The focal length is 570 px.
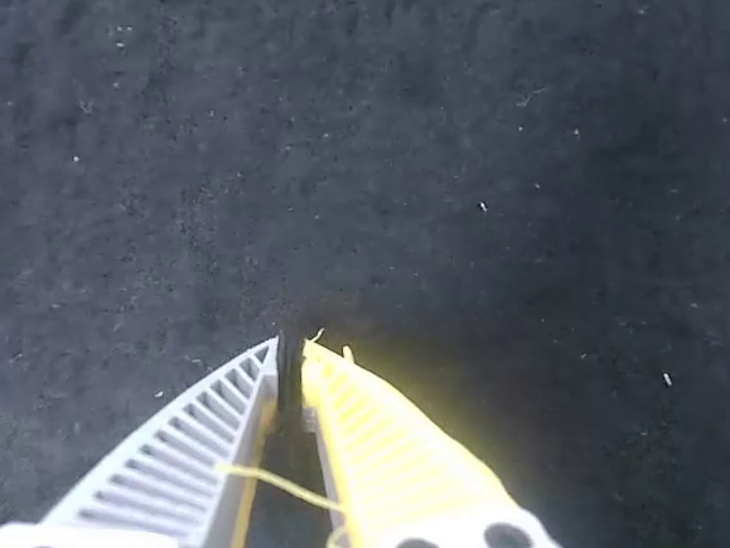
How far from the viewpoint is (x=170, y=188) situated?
139 millimetres

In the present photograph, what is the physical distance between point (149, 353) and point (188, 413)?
40 millimetres

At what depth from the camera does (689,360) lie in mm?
143

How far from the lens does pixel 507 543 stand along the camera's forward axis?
0.08 metres

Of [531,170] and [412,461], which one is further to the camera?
[531,170]

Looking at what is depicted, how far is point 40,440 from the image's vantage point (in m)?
0.13

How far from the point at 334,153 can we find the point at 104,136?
5.7 cm

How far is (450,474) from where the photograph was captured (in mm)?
86

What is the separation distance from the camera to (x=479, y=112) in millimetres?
143

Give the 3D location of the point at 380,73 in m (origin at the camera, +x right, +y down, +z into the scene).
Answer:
(0.004, -0.050, 0.143)

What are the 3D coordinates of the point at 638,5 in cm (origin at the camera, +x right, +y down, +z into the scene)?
(6.9, -6.8, 14.7)

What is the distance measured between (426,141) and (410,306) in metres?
0.04

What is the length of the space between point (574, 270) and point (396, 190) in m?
0.05

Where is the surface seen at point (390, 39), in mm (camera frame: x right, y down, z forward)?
(6, -59, 143)

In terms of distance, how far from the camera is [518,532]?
0.08m

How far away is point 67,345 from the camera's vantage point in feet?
0.45

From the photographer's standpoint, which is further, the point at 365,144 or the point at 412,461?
the point at 365,144

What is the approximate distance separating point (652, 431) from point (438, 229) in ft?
0.23

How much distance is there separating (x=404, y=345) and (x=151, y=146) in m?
0.08

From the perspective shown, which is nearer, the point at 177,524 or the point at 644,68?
the point at 177,524

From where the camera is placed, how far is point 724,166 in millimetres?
146
